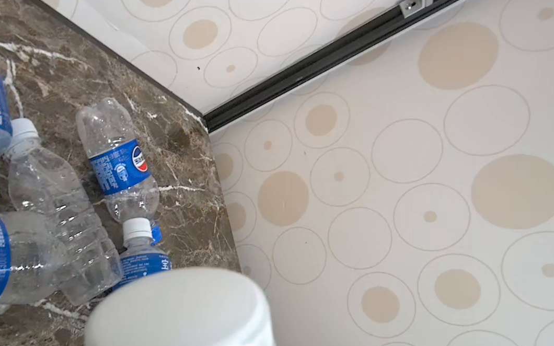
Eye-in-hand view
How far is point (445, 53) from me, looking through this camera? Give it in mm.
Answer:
691 mm.
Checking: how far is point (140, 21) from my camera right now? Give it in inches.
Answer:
20.4 in.
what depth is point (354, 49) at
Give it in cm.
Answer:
71.8 cm.
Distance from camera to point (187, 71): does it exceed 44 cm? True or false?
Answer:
True.
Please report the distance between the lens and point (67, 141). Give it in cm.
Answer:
34.6 cm.
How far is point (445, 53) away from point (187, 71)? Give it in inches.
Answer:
16.9 in.
